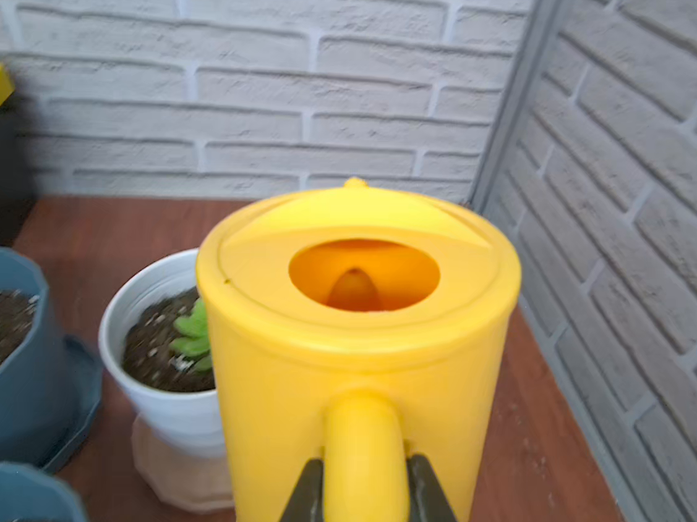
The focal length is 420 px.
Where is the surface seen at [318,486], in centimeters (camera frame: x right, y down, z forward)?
(-0.6, 4.2, 8.4)

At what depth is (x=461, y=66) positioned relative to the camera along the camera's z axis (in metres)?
0.542

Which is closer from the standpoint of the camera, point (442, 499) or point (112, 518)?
point (442, 499)

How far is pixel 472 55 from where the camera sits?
53.7cm

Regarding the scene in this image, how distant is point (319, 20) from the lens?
1.619ft

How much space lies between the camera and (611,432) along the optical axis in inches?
17.23

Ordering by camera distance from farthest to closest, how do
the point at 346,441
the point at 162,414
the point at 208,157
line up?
the point at 208,157 → the point at 162,414 → the point at 346,441

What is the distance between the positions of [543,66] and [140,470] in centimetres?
59.9

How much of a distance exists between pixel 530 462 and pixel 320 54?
1.575 ft

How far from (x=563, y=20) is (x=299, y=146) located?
369 mm

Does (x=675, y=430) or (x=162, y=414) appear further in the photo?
(x=675, y=430)

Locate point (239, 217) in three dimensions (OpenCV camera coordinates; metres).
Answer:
(-0.035, -0.013, 0.137)

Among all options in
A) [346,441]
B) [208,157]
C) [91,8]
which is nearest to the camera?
[346,441]

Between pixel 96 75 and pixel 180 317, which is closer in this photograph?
pixel 180 317

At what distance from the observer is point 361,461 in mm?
71

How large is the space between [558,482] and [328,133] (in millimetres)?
464

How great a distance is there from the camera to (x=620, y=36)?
412 millimetres

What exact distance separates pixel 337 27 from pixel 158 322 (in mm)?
378

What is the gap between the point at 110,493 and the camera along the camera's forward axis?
330mm

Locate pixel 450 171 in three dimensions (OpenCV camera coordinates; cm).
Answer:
(16.1, -13.3, 64.6)

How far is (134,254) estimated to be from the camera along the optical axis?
50.6cm

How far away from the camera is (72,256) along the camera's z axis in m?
0.495

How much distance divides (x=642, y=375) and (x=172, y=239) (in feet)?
1.772
